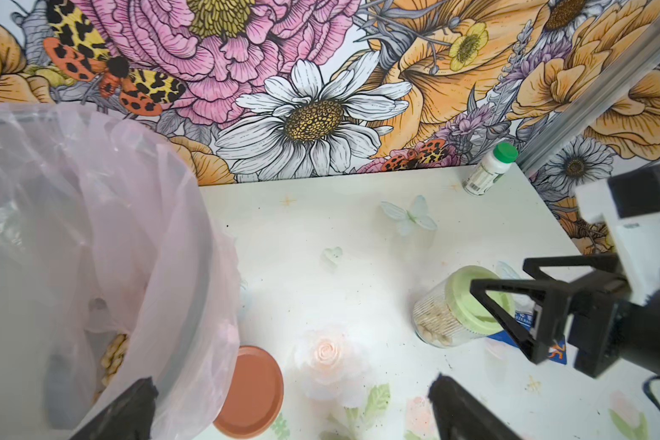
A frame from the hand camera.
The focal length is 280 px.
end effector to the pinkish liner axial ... 160 mm
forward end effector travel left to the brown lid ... 131 mm
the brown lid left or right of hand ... left
